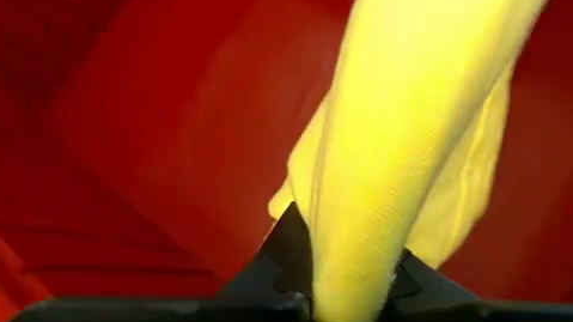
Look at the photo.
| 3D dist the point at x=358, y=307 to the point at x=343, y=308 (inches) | 0.1 |
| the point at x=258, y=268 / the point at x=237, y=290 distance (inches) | 0.3 |
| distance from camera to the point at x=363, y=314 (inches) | 2.5 |
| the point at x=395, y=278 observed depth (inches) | 2.6 |
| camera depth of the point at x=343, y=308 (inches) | 2.5 |
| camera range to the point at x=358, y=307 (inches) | 2.5 |
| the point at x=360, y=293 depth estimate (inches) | 2.5 |
